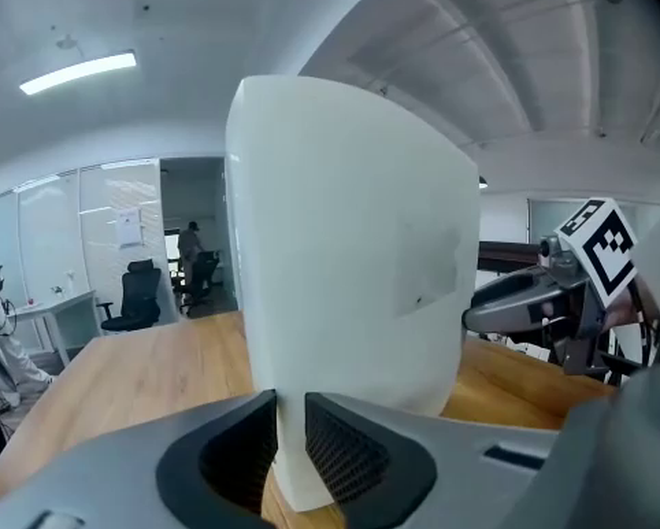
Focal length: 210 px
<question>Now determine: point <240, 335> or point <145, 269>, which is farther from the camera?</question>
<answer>point <145, 269></answer>
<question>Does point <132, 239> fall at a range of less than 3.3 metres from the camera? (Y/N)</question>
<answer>Y</answer>
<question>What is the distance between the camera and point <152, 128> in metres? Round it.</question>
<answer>1.9 metres</answer>
